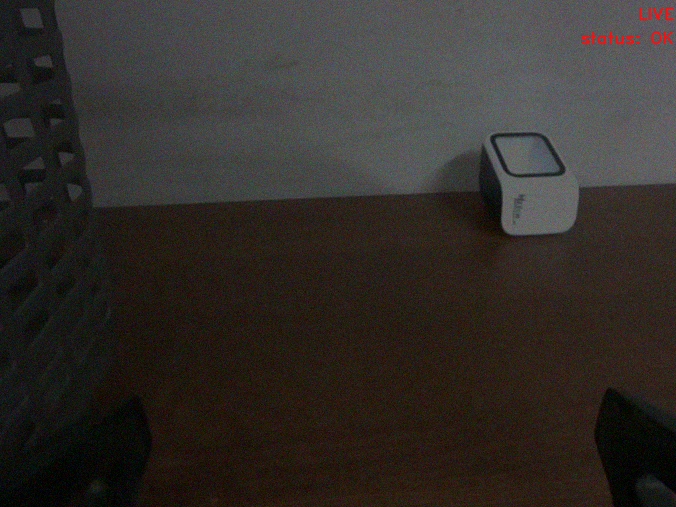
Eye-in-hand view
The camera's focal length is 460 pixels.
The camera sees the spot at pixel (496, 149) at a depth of fifty-three centimetres.
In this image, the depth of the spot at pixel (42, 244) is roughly twenty-six centimetres.
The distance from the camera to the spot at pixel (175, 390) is thirty-four centimetres.
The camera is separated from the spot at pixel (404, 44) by fifty-five centimetres.
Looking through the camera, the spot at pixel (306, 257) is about forty-nine centimetres away.
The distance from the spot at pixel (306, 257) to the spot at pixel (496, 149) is twenty-six centimetres.
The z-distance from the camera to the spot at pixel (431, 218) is fifty-six centimetres.
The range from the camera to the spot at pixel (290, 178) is sixty-three centimetres.
